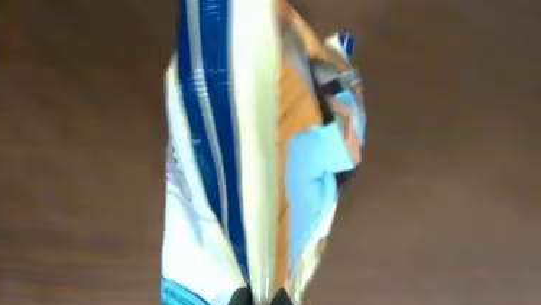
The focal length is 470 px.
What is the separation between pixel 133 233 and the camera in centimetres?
31.0

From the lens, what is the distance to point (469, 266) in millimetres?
300

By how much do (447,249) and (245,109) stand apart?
0.806 ft

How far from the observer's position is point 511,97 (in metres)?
0.31

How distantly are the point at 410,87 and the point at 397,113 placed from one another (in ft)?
0.07

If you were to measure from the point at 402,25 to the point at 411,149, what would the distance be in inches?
3.35

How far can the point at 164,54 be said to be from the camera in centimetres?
32.2

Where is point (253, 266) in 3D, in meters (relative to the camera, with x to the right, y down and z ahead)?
(-0.003, 0.023, 0.096)

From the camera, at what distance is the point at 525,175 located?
30.5 centimetres

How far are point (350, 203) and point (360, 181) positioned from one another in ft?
0.05

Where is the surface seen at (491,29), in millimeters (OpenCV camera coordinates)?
(149, -83, 315)

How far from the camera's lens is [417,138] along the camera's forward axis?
12.20 inches

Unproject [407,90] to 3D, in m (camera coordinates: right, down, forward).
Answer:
(0.091, -0.042, 0.313)

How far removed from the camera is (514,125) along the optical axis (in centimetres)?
30.8

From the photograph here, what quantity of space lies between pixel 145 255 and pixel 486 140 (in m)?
0.24

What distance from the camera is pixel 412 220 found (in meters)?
0.30

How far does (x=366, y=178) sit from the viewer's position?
0.31 m

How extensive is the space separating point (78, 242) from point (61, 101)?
0.317ft
